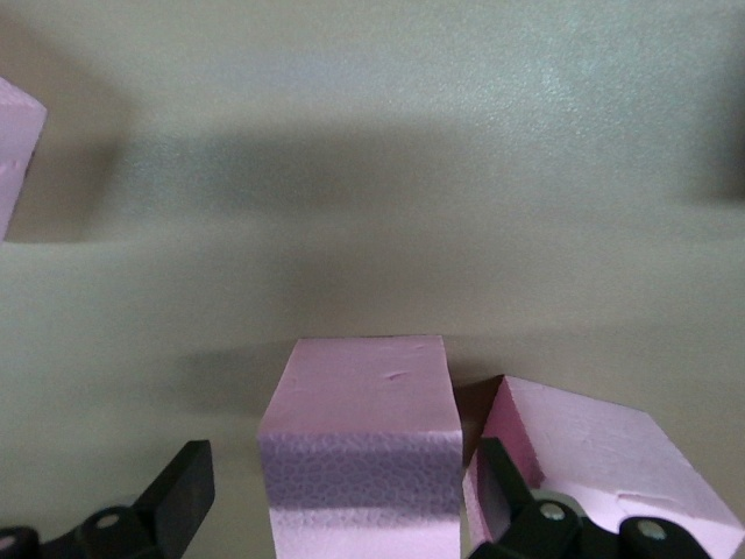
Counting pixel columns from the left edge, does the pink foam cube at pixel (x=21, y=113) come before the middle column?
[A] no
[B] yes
B
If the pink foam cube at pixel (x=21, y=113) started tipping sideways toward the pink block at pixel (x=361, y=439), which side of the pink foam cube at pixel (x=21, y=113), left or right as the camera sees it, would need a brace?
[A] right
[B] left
A
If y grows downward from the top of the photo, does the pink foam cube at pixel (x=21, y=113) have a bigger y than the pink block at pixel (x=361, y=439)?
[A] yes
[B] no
B
